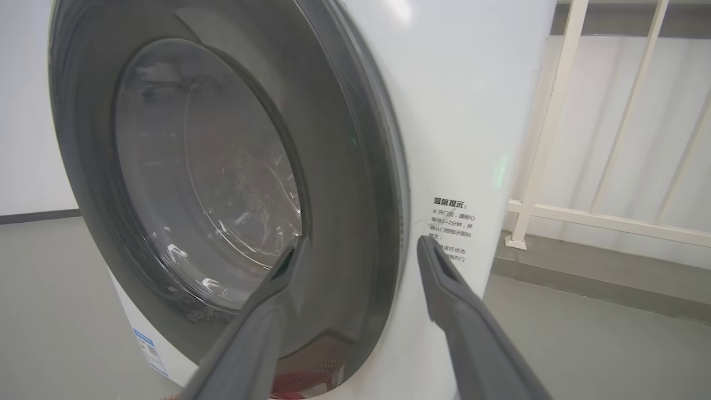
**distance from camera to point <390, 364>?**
0.256 m.

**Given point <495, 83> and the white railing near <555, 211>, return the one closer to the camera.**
Point <495, 83>.

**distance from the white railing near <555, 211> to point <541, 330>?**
0.386 m.

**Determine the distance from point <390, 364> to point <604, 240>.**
1.119 m.

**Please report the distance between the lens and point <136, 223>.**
0.368 m.

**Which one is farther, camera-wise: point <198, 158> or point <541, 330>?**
Point <541, 330>.

